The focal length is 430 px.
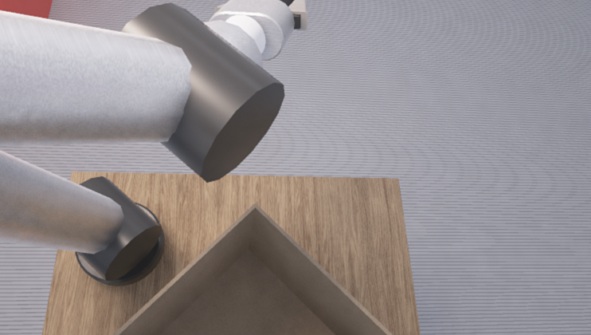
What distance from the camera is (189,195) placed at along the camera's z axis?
777 millimetres

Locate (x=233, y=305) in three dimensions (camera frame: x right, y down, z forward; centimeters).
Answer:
(-10.2, 22.7, 70.5)

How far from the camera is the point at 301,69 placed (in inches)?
67.65

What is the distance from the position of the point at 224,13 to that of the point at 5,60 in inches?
10.74

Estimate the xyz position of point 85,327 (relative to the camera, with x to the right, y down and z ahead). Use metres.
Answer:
(-0.329, 0.250, 0.664)

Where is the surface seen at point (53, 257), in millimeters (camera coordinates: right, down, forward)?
(-741, 274, 1300)

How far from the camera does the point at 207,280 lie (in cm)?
65.5

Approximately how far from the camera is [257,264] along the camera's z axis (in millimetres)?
739

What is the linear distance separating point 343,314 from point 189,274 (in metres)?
0.215

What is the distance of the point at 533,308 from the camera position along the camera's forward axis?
4.743ft

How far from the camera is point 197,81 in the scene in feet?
1.054

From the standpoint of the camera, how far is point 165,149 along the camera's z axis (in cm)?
149.8

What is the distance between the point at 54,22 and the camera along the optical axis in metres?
0.268

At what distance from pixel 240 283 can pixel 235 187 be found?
0.174m

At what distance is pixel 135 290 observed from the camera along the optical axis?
69.6 centimetres
